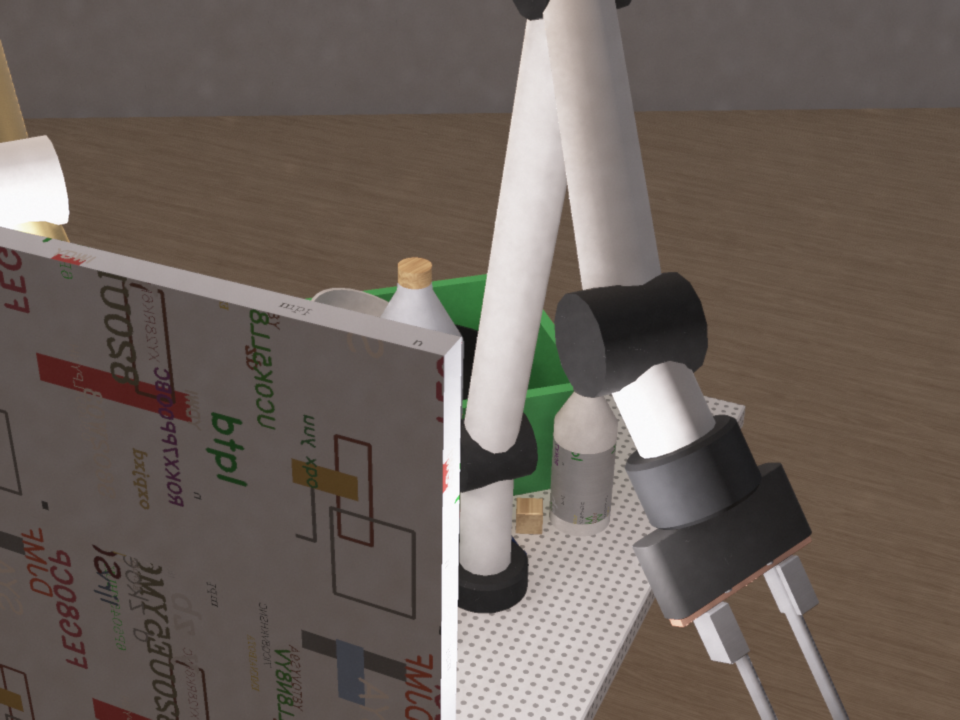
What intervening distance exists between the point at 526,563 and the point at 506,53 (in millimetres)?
3340

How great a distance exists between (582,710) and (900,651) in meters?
1.44

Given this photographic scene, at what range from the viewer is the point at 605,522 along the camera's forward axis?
1459 mm

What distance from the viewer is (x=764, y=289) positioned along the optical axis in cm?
363.4

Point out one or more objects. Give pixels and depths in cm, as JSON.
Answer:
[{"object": "bottle", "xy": [583, 465], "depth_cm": 140.8}]

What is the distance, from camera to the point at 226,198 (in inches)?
158.39

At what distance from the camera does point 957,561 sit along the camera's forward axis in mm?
2732

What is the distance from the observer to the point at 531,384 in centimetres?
163.8

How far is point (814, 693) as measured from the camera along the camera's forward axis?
242.7cm

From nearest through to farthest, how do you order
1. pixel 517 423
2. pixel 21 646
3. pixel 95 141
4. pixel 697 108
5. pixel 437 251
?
pixel 21 646 → pixel 517 423 → pixel 437 251 → pixel 95 141 → pixel 697 108

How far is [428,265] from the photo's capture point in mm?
1277

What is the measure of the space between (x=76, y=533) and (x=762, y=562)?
419 mm

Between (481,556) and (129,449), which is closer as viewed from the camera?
(129,449)

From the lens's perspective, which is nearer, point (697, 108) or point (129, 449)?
point (129, 449)

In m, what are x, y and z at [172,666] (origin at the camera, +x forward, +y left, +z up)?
(0.918, 0.195, -0.194)

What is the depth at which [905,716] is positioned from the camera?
7.827 ft

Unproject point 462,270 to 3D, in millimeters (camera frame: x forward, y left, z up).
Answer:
(3688, 45, 228)

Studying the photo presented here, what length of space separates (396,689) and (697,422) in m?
0.23
